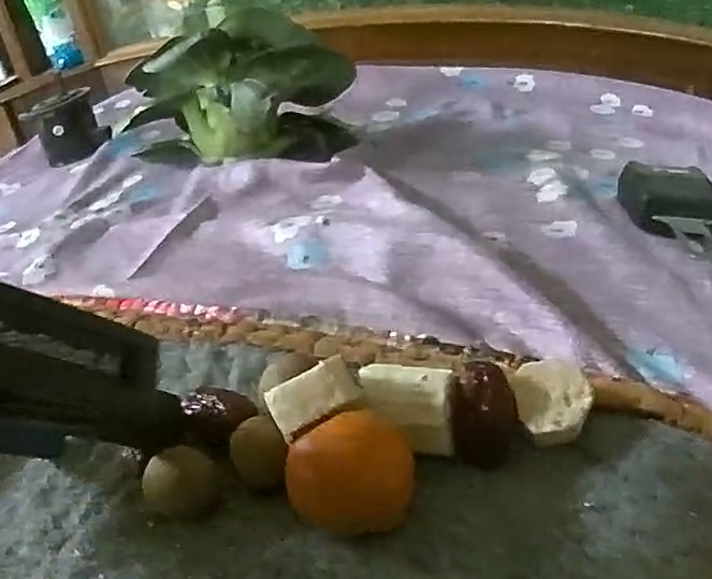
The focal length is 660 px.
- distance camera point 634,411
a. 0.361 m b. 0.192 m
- b
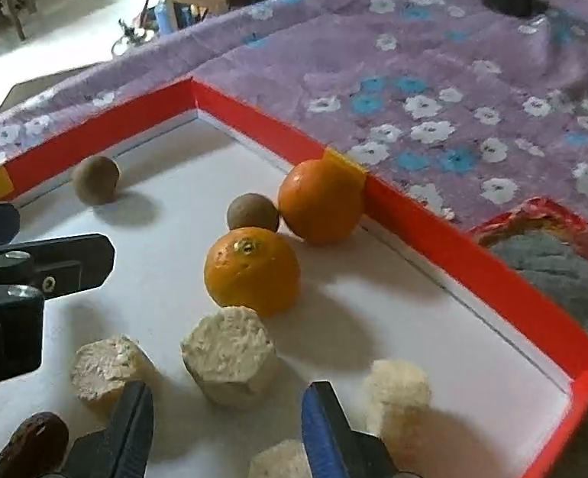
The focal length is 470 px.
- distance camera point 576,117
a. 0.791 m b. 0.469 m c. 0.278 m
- c
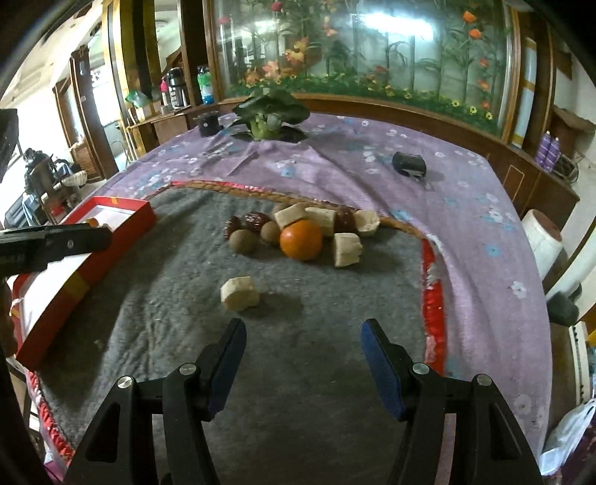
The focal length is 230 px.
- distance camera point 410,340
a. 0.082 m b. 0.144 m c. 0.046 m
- b
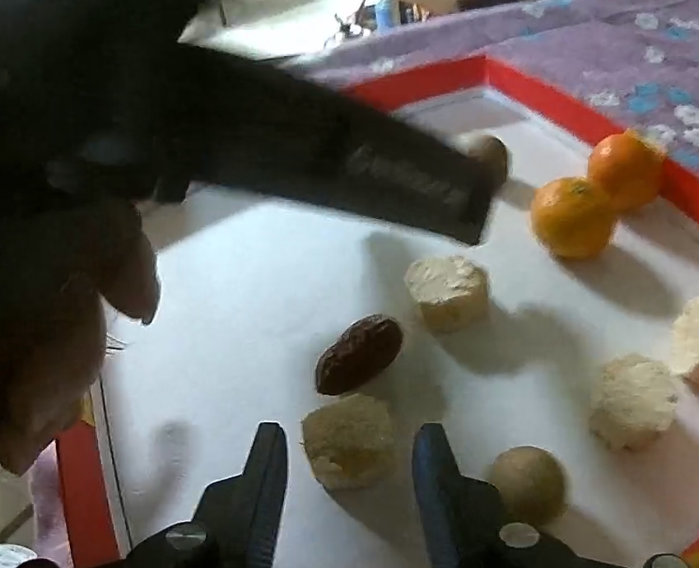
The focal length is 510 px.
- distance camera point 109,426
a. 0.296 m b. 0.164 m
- b
